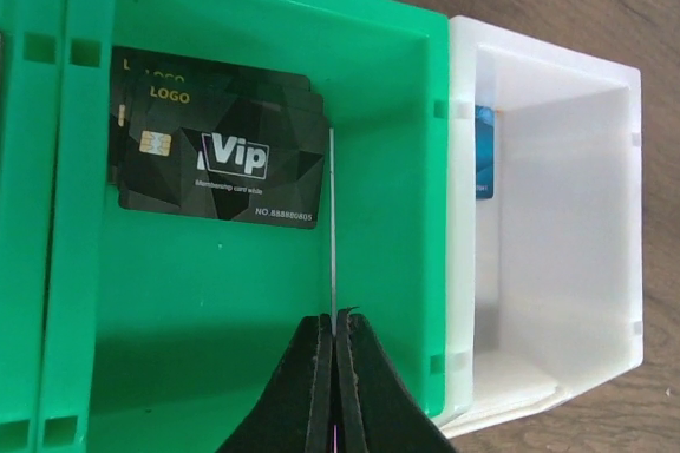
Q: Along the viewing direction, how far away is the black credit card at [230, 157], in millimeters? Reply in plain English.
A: It's about 196 mm away.
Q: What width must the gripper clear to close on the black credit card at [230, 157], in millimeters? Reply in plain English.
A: Probably around 53 mm.
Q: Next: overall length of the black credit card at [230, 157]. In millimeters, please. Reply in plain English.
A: I'd say 84 mm.
